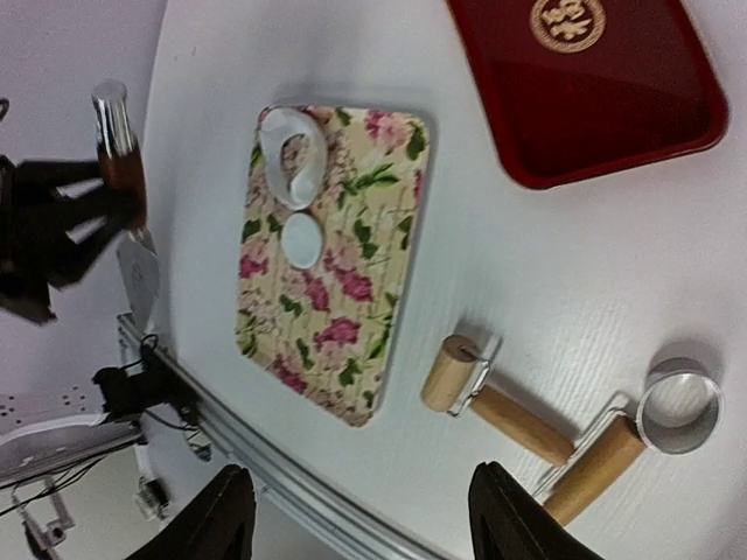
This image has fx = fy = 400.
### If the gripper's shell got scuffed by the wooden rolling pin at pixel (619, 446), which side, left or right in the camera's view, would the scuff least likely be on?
left

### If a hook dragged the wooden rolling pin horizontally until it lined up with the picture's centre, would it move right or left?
left

